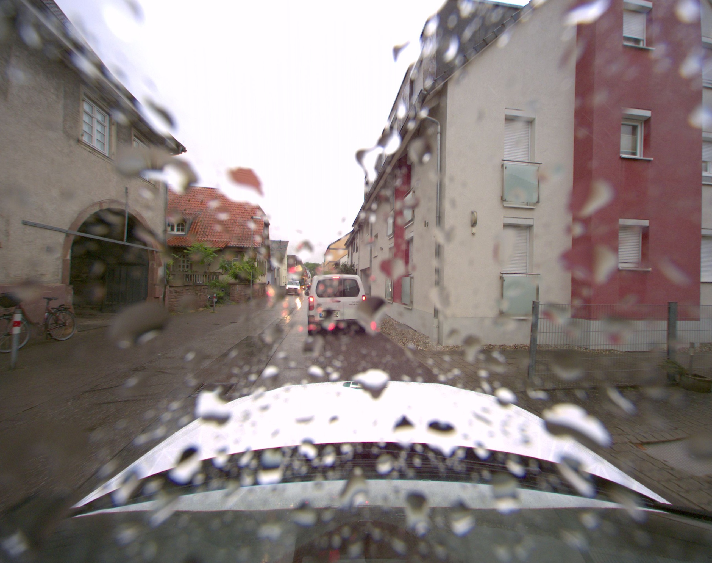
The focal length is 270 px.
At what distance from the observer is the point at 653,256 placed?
6875 mm

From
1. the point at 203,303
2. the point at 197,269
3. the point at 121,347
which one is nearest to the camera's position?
the point at 121,347

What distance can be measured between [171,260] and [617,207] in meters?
15.9

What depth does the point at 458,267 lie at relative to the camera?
6.73m

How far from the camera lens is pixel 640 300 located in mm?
6833

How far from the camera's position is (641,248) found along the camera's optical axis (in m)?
7.02

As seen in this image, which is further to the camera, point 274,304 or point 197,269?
point 197,269

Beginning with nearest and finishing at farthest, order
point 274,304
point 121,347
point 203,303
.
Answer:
point 121,347 < point 203,303 < point 274,304

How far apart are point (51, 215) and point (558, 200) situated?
498 inches

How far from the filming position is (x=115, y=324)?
28.7 ft

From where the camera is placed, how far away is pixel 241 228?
22426 mm

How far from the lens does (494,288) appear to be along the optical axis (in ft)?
22.5

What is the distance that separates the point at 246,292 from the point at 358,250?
31.2 ft

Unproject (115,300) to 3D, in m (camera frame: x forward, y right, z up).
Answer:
(10.20, -9.41, -0.76)

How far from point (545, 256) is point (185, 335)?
9849mm

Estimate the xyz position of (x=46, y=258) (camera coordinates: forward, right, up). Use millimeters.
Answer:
(6210, -7329, 485)

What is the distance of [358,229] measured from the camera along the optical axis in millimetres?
22923

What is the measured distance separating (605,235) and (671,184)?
2.41 m

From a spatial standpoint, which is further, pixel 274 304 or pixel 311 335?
pixel 274 304

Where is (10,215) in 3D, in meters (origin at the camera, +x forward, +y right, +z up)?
(5.47, -7.19, 1.30)

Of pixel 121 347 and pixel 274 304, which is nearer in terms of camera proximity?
pixel 121 347

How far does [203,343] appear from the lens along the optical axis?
6595 millimetres

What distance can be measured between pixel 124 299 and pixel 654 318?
17125 mm
